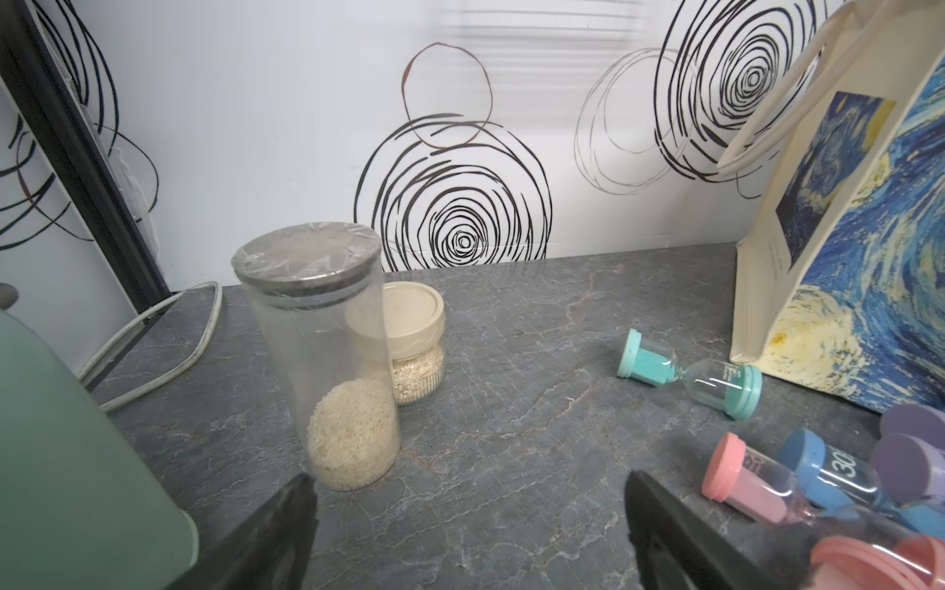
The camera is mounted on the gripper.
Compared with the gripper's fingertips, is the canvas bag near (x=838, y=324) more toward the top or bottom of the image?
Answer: The canvas bag near (x=838, y=324) is closer to the top edge than the gripper's fingertips.
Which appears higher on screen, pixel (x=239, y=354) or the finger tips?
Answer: Pixel (x=239, y=354) is higher in the picture.
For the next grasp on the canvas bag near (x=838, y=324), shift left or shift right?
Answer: Relative to the end effector, the canvas bag near (x=838, y=324) falls on the right.
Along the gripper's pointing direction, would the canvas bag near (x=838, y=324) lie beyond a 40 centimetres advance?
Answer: no
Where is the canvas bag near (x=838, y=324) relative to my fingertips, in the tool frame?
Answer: The hand-frame displacement from the fingertips to the canvas bag near (x=838, y=324) is 33.3 centimetres to the right, 6.6 centimetres down and 19.3 centimetres forward.
